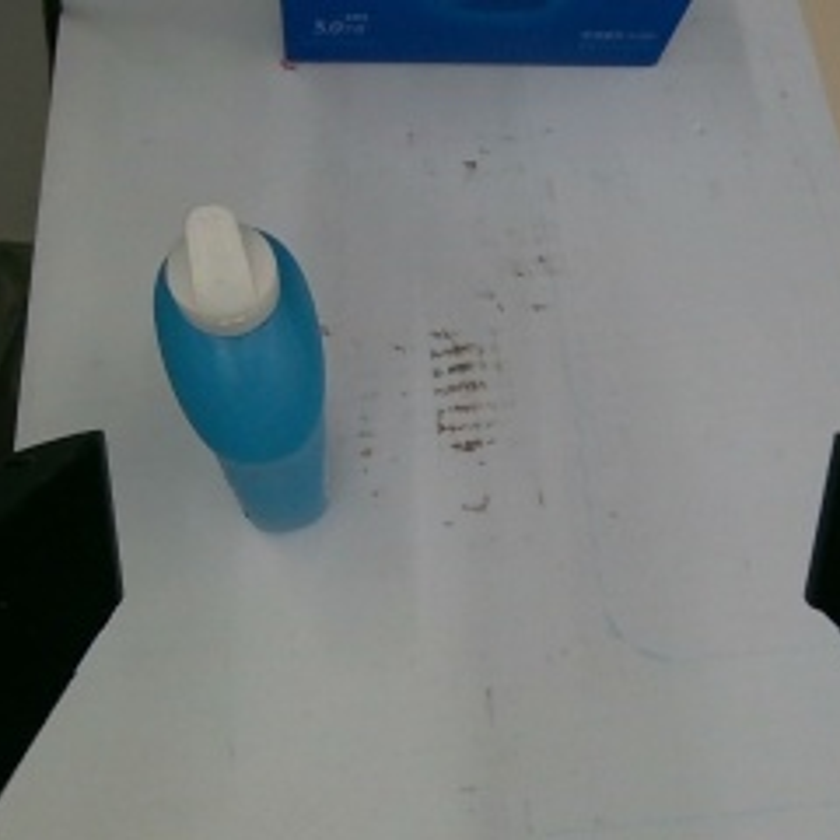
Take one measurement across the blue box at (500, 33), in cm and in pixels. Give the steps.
True size ~ 24.0 cm
Opposite edges: (285, 33), (670, 33)
Apparent size = 670 - 285 = 385 px
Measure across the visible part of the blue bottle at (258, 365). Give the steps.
True size ~ 4.9 cm
Opposite edges: (174, 386), (320, 350)
Apparent size = sqrt((320 - 174)**2 + (386 - 350)**2) = 150 px
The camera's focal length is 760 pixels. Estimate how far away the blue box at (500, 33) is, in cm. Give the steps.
Distance from the camera = focal length * true size / apparent size = 760 * 24.0 / 385 = 47.4 cm
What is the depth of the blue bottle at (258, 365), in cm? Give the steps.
Distance from the camera = focal length * true size / apparent size = 760 * 4.9 / 150 = 24.8 cm
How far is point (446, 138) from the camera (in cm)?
47.3
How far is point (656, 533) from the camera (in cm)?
40.1
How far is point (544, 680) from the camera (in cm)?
37.5
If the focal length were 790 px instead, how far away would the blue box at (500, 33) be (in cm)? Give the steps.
Distance from the camera = focal length * true size / apparent size = 790 * 24.0 / 385 = 49.2 cm
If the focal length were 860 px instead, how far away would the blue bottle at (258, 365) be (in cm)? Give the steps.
Distance from the camera = focal length * true size / apparent size = 860 * 4.9 / 150 = 28.1 cm
